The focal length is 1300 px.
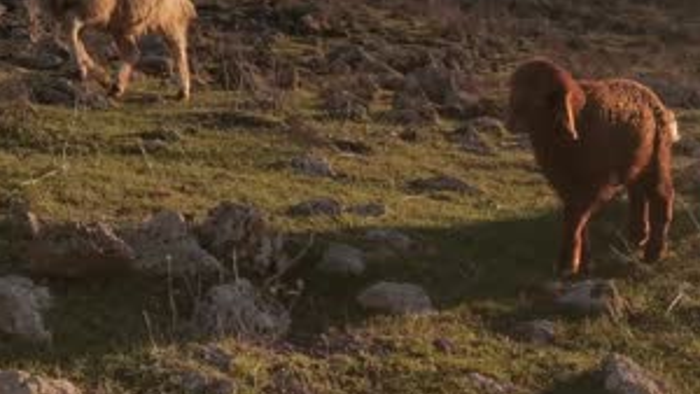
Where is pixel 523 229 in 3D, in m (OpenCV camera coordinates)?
(1.17, 0.22, 8.70)

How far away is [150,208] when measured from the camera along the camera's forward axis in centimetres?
798

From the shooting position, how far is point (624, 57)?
22725mm

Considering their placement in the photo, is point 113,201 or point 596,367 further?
point 113,201

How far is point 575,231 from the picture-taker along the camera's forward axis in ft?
25.4

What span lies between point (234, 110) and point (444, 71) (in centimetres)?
387

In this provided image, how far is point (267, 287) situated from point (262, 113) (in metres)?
5.81

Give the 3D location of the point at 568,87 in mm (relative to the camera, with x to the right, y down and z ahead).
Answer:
(1261, -635, 7452)

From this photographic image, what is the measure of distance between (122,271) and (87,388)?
116cm

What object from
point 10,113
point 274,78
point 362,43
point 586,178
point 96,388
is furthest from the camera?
point 362,43

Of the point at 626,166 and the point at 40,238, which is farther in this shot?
the point at 626,166

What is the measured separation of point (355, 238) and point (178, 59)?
213 inches

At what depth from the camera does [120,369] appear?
5.56 m

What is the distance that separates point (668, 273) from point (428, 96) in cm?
662

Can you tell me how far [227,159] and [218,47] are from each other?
19.6ft

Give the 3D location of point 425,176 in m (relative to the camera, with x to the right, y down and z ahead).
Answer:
(0.61, -0.17, 10.51)

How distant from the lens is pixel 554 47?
72.4ft

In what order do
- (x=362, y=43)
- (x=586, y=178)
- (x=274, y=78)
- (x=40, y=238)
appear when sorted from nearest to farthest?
1. (x=40, y=238)
2. (x=586, y=178)
3. (x=274, y=78)
4. (x=362, y=43)

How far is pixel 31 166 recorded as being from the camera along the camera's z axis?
28.0 ft

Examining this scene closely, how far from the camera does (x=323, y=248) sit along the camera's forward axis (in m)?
7.40

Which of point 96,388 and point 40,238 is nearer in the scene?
point 96,388

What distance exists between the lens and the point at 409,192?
9.82 metres

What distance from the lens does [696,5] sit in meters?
41.5
